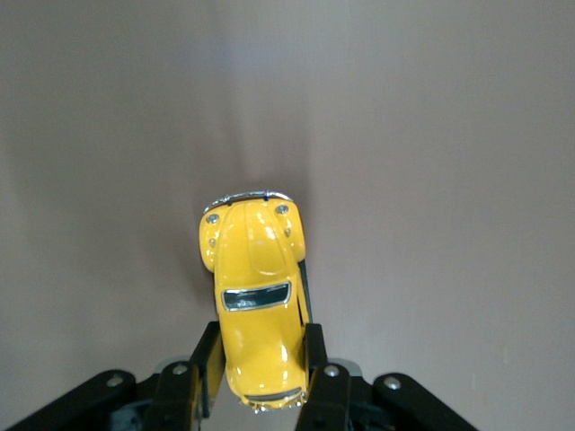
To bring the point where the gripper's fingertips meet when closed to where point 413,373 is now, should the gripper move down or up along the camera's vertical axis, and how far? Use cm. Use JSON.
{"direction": "down", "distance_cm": 2.7}

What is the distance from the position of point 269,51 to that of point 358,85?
0.04 metres

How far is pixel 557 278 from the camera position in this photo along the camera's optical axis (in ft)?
0.62

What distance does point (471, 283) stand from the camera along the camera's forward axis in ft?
0.60

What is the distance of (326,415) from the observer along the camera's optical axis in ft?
0.29

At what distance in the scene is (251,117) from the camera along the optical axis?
0.518ft

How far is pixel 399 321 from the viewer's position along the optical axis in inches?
7.27

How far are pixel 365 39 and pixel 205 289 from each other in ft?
0.46

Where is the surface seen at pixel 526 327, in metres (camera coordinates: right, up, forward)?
(0.132, -0.062, 0.193)

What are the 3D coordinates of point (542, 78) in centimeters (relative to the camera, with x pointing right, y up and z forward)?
(12.2, 6.7, 16.7)

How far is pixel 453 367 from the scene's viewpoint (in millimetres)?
193

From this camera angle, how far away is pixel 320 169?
0.543ft

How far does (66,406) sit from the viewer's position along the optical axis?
9.8cm

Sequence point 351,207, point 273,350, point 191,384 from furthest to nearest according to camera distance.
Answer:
point 351,207 > point 273,350 > point 191,384

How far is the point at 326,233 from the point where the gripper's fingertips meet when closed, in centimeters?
6.0

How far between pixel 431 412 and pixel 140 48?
0.17 metres

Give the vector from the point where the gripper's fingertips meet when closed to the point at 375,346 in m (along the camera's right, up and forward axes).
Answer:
(0.057, -0.010, 0.022)

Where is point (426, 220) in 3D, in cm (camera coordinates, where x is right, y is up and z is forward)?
(6.9, -0.2, 17.5)

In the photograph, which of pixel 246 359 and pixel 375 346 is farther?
pixel 375 346

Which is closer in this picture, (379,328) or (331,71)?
(331,71)

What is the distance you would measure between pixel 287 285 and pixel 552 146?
15.2 cm

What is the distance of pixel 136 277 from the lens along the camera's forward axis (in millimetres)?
167

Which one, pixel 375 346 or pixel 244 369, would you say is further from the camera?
pixel 375 346

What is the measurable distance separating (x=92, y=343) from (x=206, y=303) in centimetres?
6.0

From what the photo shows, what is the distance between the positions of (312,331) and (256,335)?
0.02 meters

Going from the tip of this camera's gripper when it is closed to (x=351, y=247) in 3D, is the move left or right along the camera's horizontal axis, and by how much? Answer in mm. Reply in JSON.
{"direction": "right", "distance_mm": 42}

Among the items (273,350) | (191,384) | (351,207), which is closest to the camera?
(191,384)
